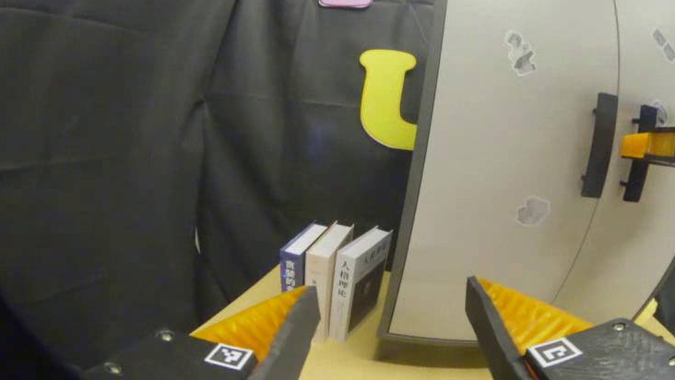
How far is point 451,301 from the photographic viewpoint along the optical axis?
1.344ft

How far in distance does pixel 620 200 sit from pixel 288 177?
0.891 metres

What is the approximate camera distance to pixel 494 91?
1.001ft

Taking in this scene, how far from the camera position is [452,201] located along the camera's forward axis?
14.26 inches

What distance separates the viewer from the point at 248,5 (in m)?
0.810

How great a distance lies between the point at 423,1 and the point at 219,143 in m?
0.864

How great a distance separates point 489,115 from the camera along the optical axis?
0.316 meters

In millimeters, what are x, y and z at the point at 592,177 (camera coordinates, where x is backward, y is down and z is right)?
(-264, -2, 310)

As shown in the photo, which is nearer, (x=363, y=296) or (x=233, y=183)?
(x=363, y=296)

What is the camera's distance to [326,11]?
814 millimetres

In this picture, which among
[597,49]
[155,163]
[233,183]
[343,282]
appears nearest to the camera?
[597,49]

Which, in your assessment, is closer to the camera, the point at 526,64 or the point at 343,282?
the point at 526,64

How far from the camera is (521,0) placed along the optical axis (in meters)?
0.252

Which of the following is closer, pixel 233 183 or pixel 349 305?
pixel 349 305

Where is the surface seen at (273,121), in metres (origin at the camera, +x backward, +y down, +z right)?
(-0.917, -0.244, -0.213)

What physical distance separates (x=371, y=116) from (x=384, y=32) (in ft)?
1.037

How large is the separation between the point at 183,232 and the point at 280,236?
0.354 metres

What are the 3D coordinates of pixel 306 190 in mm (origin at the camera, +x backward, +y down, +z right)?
(-965, 4, -102)

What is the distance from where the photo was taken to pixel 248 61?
2.816ft

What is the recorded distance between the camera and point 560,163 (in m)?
0.303

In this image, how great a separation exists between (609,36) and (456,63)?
0.818 feet

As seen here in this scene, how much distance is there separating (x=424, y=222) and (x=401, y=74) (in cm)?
59.6

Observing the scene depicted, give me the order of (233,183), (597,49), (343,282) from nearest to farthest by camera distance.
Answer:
(597,49), (343,282), (233,183)
